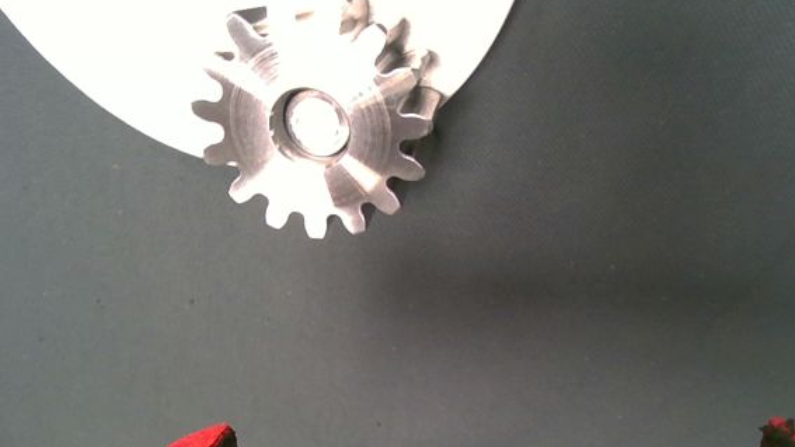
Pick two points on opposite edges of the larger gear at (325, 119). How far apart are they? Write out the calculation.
Physical size ≈ 4.9 cm
Opposite edges: (224, 131), (435, 107)
Apparent size = √((435 - 224)² + (131 - 107)²) = 212 px
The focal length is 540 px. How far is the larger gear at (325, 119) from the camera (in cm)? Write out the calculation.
Depth = focal length × physical size / apparent size = 540 × 4.9 / 212 = 12.5 cm
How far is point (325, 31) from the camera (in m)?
0.12
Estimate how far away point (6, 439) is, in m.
0.22
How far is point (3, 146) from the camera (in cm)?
15.5
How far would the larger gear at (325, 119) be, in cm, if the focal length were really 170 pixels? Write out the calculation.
Depth = focal length × physical size / apparent size = 170 × 4.9 / 212 = 3.9 cm
